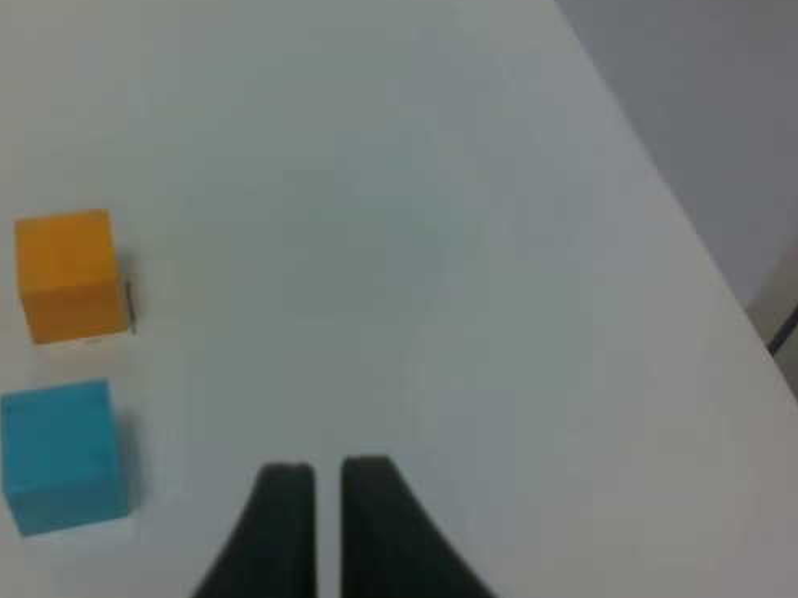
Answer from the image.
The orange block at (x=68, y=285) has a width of 41 mm.
